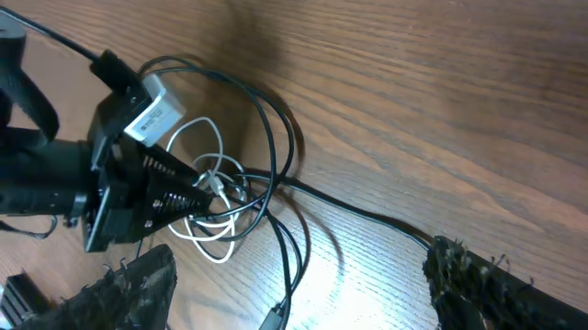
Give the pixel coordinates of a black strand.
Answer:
(368, 215)

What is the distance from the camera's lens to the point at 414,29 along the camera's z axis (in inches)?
9.39

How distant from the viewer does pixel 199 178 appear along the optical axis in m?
0.325

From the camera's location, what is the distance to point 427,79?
23.2cm

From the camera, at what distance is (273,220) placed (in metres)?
0.284

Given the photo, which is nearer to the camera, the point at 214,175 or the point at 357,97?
the point at 357,97

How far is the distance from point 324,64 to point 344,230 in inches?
5.91

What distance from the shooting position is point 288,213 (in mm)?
281

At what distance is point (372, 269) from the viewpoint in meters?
0.243

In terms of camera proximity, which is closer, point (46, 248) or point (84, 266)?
point (84, 266)

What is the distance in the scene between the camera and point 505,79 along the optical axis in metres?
0.208

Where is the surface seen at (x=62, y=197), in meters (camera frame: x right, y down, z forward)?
(-0.161, 0.024, 0.208)

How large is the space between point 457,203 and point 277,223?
0.502 feet

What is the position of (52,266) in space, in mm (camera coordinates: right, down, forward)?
(-381, 164, 471)

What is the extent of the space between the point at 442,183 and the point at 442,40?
0.111 meters

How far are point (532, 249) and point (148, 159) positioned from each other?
0.305m

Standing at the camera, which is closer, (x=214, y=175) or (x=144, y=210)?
(x=144, y=210)

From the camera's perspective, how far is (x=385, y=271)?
9.37 inches
